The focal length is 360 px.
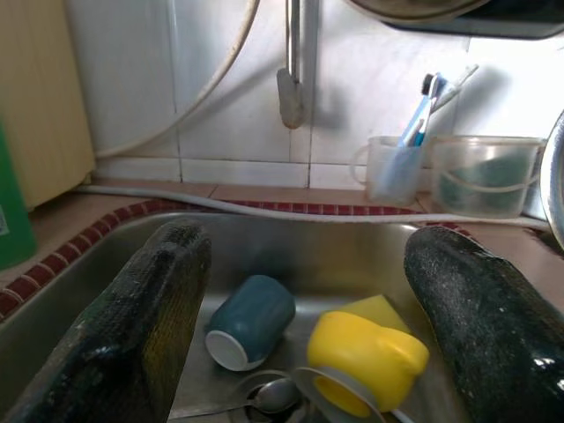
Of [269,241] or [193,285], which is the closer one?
[193,285]

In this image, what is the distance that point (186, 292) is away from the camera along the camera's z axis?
79 mm

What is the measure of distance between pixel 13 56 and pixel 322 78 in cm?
33.2

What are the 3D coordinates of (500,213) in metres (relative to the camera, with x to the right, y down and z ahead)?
(0.242, 0.005, 0.398)

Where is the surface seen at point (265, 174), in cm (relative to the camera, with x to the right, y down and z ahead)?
(-2.8, -5.0, 51.2)

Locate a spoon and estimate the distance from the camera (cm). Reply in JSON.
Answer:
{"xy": [263, 398], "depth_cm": 37.4}

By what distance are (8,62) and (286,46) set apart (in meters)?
0.282

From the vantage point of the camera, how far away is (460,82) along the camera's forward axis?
1.243 feet

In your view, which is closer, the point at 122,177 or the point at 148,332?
the point at 148,332

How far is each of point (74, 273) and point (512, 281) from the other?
362 mm

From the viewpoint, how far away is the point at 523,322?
0.061 m

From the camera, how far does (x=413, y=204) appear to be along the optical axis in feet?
1.472

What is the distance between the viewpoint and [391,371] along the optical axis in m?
0.305

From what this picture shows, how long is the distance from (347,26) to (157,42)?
0.795ft

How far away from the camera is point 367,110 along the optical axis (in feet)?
1.550

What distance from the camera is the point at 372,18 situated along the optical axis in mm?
431

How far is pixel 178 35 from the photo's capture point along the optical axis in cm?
45.1

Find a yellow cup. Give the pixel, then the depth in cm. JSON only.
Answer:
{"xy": [367, 357], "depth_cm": 31.1}

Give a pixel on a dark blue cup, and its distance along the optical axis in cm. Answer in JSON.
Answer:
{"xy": [251, 321], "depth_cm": 38.6}

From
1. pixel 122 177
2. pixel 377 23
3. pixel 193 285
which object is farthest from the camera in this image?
pixel 122 177
